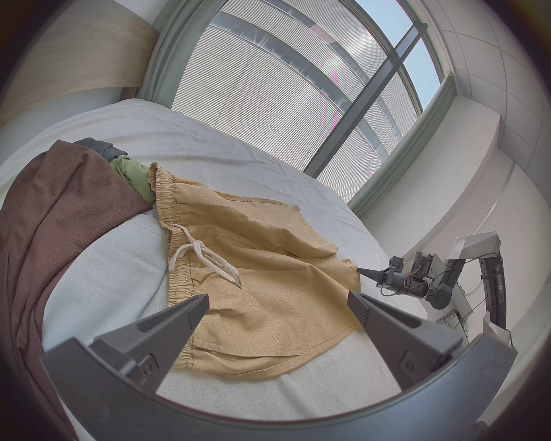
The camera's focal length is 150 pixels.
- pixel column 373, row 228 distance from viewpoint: 1.769 meters
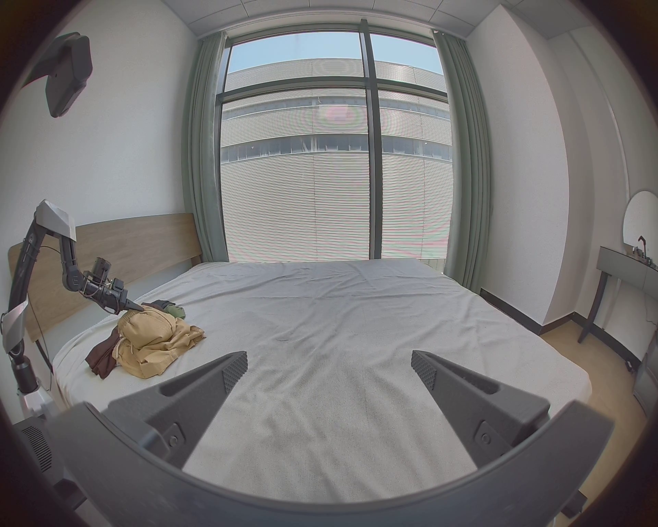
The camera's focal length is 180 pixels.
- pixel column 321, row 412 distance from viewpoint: 0.303 meters
